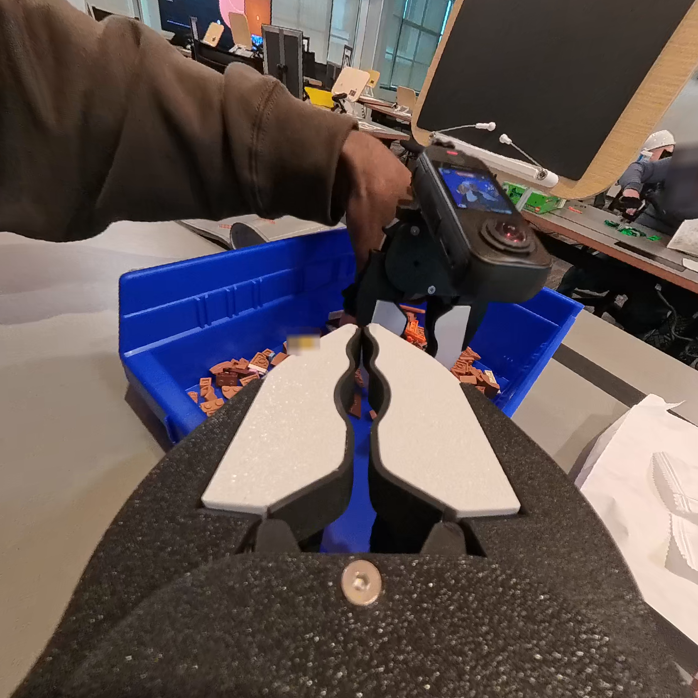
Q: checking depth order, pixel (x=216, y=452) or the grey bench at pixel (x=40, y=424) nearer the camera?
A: pixel (x=216, y=452)
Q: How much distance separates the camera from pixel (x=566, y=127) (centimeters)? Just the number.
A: 42
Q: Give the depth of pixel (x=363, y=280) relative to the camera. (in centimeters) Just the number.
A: 23
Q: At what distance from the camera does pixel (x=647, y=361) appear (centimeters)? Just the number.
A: 43
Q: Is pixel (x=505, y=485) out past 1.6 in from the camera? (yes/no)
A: Yes.
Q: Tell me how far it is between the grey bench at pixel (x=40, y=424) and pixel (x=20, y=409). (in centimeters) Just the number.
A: 2
